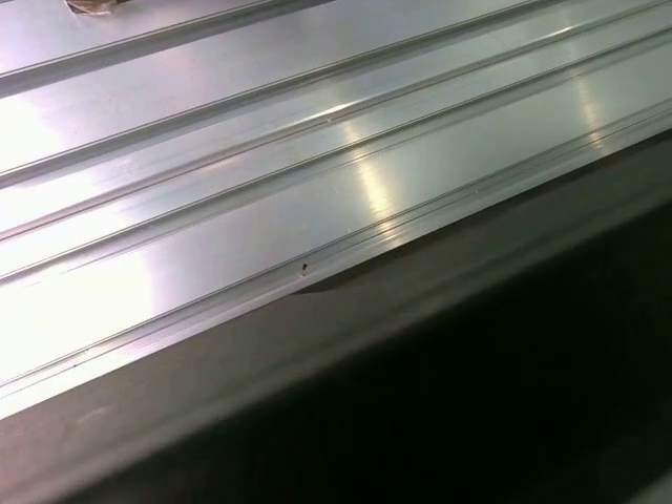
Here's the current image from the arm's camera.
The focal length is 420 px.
Input: is the spot at <426, 28> closer than 40 centimetres to the camera
(yes/no)
Output: yes
Input: I need to know which of the spot at <557, 119> and the spot at <37, 28> is farther from the camera. Tell me briefly.
Output: The spot at <557, 119>, it's more distant.
Input: What's the distance to the spot at <83, 258> from the camera position? Answer in centimeters. Tell me briefly.
Output: That's 17.7 centimetres.
